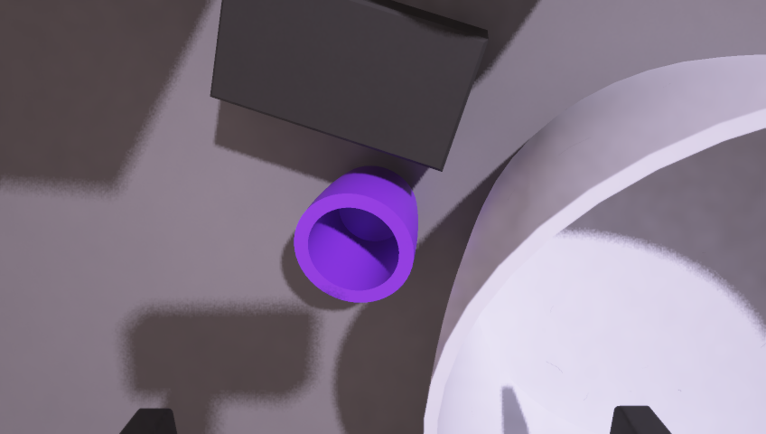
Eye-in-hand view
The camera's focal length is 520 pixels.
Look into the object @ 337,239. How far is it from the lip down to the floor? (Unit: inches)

1

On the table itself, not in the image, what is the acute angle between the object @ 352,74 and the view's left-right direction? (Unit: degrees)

16

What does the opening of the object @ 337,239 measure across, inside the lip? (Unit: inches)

1

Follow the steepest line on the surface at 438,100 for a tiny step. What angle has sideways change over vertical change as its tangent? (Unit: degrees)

90

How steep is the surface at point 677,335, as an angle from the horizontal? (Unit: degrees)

0

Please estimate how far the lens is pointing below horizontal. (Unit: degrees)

64

